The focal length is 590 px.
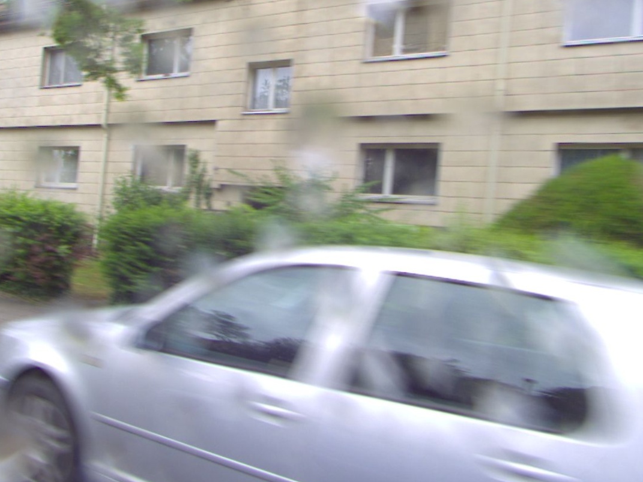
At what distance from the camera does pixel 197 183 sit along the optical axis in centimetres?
1363

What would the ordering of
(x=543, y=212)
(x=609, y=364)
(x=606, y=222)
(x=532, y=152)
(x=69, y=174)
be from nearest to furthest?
(x=609, y=364), (x=606, y=222), (x=543, y=212), (x=532, y=152), (x=69, y=174)

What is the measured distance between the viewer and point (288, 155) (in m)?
12.5

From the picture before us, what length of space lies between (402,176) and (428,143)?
14.3ft

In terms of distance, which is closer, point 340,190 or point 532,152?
point 532,152

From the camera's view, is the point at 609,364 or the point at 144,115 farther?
the point at 144,115

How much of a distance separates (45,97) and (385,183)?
1010 cm

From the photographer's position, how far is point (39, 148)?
16115mm

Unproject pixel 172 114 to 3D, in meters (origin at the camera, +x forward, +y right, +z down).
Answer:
(13.88, -3.56, -2.89)

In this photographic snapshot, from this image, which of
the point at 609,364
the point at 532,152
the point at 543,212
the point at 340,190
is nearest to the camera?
the point at 609,364

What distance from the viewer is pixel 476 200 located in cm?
1093

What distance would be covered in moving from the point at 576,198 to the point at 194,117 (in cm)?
922

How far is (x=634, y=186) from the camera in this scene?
21.9ft

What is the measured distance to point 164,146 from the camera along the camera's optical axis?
14.5m

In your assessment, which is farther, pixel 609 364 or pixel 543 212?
pixel 543 212

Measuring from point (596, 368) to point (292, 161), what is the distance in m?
10.7

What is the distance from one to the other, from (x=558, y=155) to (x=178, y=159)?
10.7 metres

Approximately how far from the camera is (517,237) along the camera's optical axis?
240 inches

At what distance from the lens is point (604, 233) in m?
6.29

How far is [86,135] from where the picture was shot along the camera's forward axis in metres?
15.3

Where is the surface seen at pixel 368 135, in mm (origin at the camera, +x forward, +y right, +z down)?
(11912, 909, -2000)

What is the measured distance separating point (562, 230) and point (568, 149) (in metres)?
4.72

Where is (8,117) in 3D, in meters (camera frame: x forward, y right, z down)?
(16.52, -9.04, -3.41)
